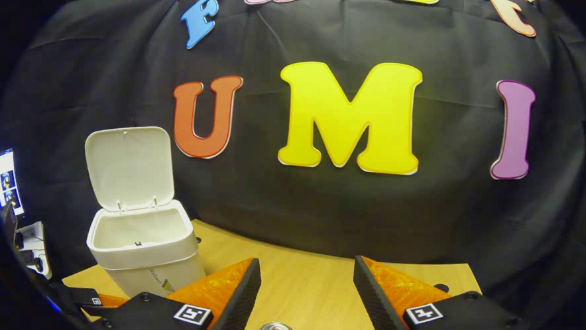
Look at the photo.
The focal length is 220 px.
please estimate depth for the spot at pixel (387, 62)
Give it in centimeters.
Estimated at 42.6 centimeters.
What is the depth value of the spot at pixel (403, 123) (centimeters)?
43.6 centimeters from the camera.
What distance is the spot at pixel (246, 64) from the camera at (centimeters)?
Estimated at 57.3 centimeters.
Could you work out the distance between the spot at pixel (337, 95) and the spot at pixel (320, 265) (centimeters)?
Approximately 55.6 centimeters.
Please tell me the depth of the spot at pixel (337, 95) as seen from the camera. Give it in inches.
About 19.1 inches.
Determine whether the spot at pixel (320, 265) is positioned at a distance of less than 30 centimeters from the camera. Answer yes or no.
No
